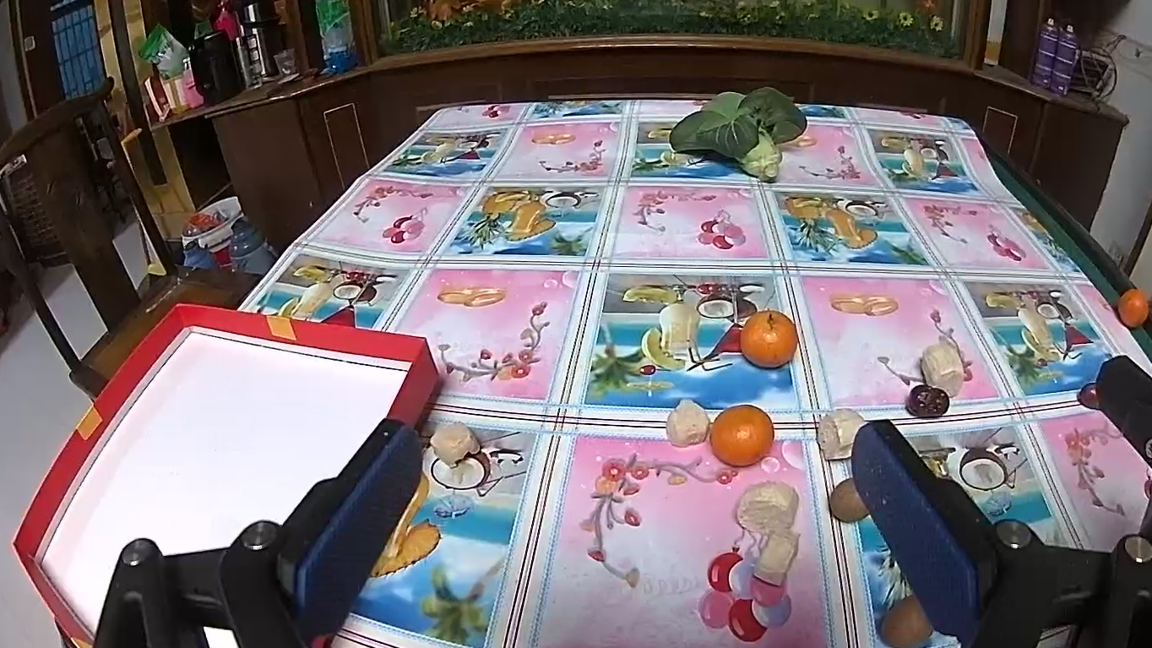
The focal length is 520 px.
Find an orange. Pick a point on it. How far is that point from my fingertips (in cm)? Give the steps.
Where the fingertips would meet: at (635, 408), depth ≈ 13.1 cm
Orange: at (742, 431), depth ≈ 24.4 cm
Forward = object depth - fingertip depth = 24.4 - 13.1 = 11.3 cm
Right of the fingertips ≈ 5.2 cm
Down from the fingertips ≈ 4.3 cm
Straight-line distance = √(forward² + right² + down²) = √(11.3² + 5.2² + 4.3²) = 13.2 cm
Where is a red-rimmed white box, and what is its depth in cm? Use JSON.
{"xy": [226, 411], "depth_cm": 25.3}
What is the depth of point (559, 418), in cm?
28.4
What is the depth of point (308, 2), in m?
1.212
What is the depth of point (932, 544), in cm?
6.8
